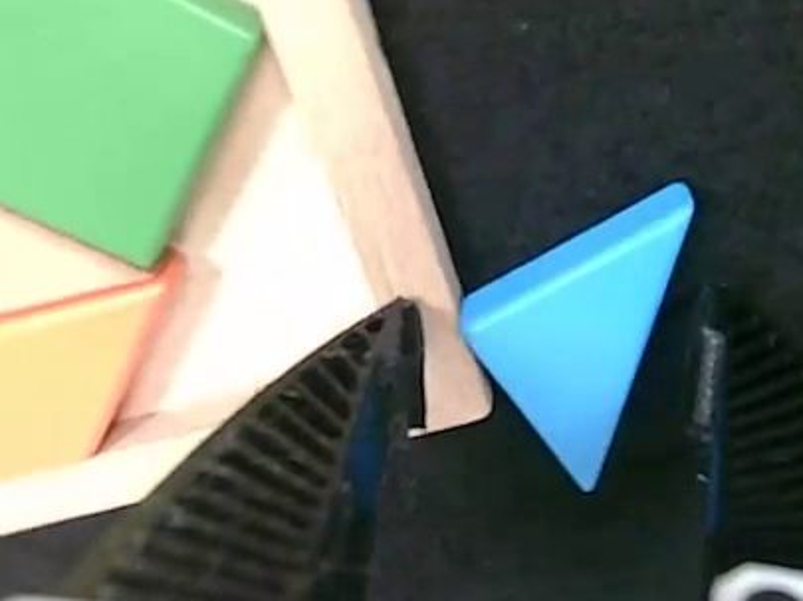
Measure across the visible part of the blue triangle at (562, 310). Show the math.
Real size ~ 2.3 cm
Endpoints: (489, 284), (645, 340)
Size in pixels = sqrt((645 - 489)**2 + (340 - 284)**2) = 166 px
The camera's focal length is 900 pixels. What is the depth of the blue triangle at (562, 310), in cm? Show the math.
Distance = focal length * real size / size in pixels = 900 * 2.3 / 166 = 12.5 cm
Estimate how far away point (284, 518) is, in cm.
9.1
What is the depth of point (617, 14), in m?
0.110
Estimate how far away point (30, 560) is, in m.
0.151
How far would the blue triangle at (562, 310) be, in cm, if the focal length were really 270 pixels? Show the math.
Distance = focal length * real size / size in pixels = 270 * 2.3 / 166 = 3.7 cm
